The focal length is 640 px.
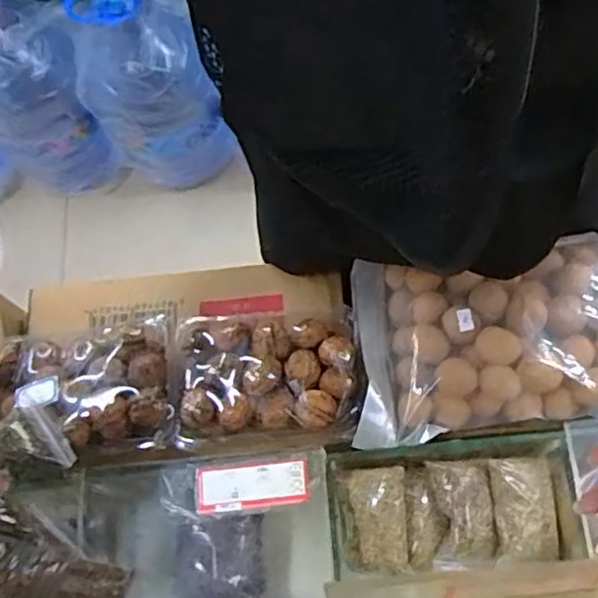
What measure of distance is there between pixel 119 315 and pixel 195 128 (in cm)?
70.2

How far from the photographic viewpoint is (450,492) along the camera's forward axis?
536mm

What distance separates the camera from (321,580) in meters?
0.575

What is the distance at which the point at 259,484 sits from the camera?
526 mm

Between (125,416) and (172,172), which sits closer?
(125,416)

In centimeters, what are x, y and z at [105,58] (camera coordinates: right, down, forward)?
(-31.5, -39.3, 113.3)

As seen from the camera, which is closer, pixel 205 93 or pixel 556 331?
pixel 556 331

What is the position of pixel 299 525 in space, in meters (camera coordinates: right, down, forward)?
(0.001, 0.217, 0.599)

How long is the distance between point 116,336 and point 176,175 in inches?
33.16

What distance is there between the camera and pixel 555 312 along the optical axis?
54.8 centimetres

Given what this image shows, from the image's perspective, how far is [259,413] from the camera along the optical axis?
0.553 metres

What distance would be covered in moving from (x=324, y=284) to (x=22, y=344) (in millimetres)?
286

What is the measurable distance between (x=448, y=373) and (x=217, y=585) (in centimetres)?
27.0

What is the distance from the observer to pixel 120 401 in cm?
55.4

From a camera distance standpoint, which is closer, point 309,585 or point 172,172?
point 309,585

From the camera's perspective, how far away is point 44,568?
419 millimetres

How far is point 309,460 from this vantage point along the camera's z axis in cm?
53.0

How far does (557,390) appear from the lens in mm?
542

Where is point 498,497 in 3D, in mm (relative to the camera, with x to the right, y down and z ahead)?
(175, 175, 537)

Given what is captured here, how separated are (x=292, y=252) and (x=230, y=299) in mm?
77

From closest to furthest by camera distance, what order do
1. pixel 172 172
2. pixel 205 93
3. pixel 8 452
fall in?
pixel 8 452 → pixel 205 93 → pixel 172 172

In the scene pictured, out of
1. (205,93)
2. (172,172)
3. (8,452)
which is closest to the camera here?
(8,452)

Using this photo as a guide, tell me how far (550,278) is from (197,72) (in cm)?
80.7
